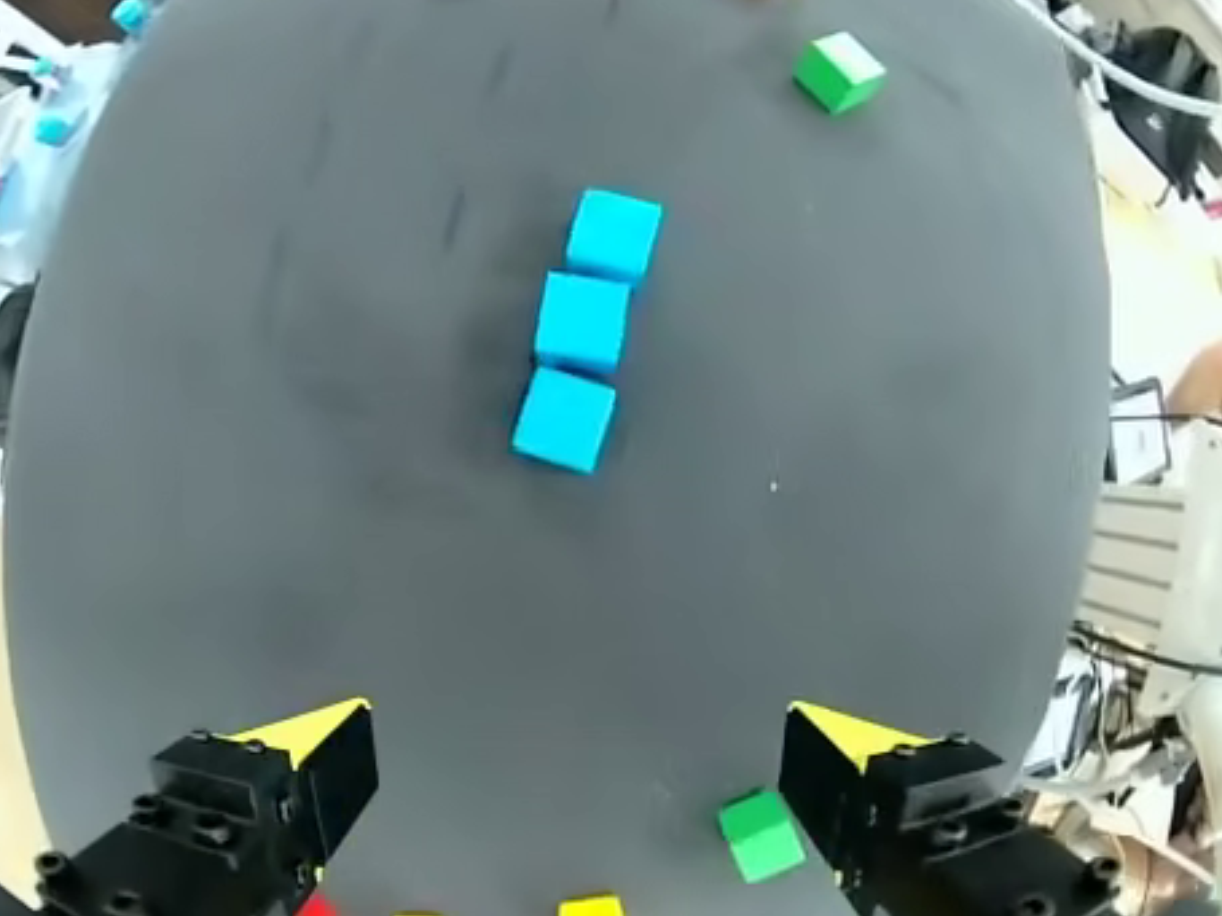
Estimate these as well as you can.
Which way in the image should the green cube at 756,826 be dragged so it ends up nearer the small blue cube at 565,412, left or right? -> left
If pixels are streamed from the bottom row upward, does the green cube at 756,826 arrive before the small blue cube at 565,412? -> yes
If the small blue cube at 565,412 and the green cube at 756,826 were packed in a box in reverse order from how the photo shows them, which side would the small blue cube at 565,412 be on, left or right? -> right
